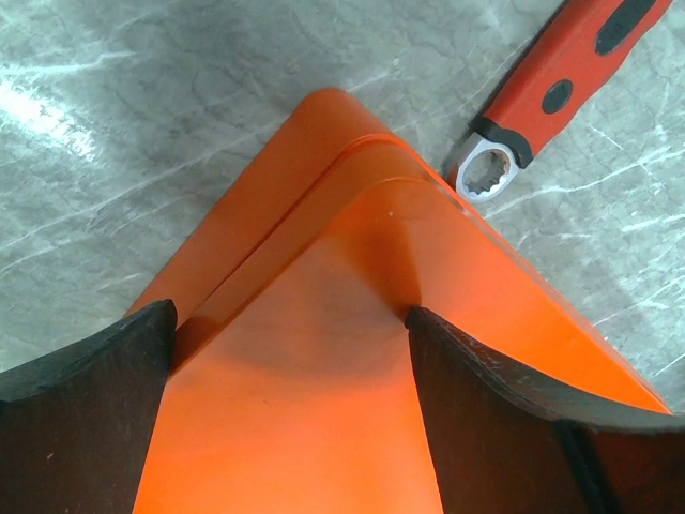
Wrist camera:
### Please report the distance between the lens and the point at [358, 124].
approx. 14.4 cm

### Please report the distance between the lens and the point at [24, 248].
approx. 17.2 cm

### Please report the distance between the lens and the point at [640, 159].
approx. 25.1 cm

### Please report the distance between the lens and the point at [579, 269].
approx. 28.8 cm

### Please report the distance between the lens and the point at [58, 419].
approx. 7.6 cm

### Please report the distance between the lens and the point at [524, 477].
approx. 7.1 cm

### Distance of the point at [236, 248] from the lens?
approx. 15.2 cm

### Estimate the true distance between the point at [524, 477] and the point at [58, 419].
approx. 7.7 cm

